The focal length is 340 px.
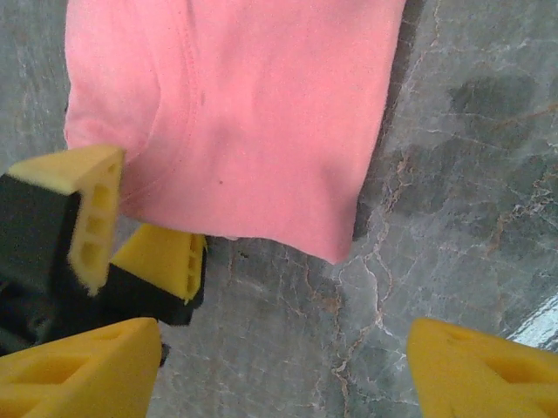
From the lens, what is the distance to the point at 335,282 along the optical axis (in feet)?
0.62

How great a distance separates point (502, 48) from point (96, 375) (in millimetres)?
163

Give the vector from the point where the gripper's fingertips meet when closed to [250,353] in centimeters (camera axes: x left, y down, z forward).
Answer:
(2.3, 6.8, 14.3)

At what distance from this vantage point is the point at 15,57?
0.949ft

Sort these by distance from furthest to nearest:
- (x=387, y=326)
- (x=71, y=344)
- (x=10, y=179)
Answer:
(x=387, y=326) > (x=10, y=179) > (x=71, y=344)

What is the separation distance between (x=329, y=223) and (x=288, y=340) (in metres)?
0.10

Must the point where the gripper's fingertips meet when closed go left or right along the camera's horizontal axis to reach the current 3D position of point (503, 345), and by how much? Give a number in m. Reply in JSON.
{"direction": "right", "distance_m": 0.048}

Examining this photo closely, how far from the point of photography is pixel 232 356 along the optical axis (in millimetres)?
247

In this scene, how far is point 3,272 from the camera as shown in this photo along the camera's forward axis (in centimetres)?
11.4

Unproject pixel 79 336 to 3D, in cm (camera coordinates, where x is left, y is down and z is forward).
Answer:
(4.7, 3.0, 7.9)

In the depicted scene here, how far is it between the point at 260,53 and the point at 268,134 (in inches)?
1.36

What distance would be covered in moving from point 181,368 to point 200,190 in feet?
0.62

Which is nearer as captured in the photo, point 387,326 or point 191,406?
point 387,326

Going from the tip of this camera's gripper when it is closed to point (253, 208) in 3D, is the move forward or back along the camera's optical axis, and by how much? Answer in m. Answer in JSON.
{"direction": "forward", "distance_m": 0.075}

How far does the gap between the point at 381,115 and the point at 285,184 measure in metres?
0.05

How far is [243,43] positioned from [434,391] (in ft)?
0.46

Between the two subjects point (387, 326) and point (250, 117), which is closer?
point (250, 117)

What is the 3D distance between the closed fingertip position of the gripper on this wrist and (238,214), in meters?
0.09

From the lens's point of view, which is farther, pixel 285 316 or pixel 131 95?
pixel 285 316

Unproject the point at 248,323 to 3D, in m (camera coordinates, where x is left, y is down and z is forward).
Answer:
(0.023, 0.079, 0.230)

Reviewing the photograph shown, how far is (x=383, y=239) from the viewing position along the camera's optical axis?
0.17 m

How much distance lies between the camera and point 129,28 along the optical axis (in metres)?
0.15

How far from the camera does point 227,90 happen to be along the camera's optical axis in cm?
15.3

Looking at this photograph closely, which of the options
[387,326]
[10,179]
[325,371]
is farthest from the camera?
[325,371]

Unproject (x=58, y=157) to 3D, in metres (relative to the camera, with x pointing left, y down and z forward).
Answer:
(0.088, -0.019, 0.133)

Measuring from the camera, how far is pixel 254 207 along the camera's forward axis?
0.17 metres

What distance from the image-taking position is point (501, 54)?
0.420ft
